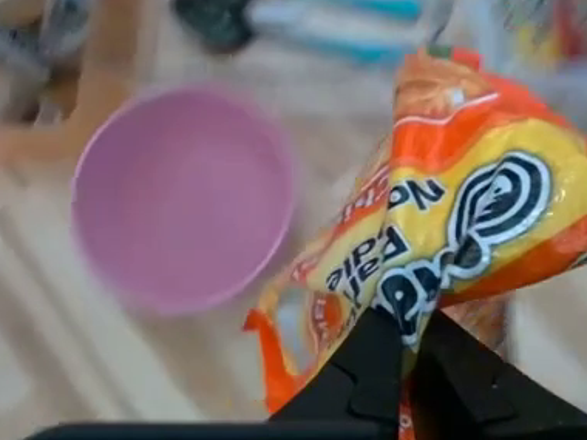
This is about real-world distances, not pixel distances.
Going straight from point column 133, row 272 to point column 99, row 3 covers 208 millimeters.
Going straight from point column 90, row 289 to point column 254, row 215 covers 142 millimeters.
Going straight from point column 17, row 247 to point column 118, row 56 covers 174 millimeters.
Between point column 118, row 56 and point column 133, row 272, the one that comes first in depth is point column 133, row 272.
Of point column 232, row 144 and point column 17, row 247, the camera is closer to point column 232, row 144.
Measured from the camera, point column 90, row 289 is 404 millimeters away.
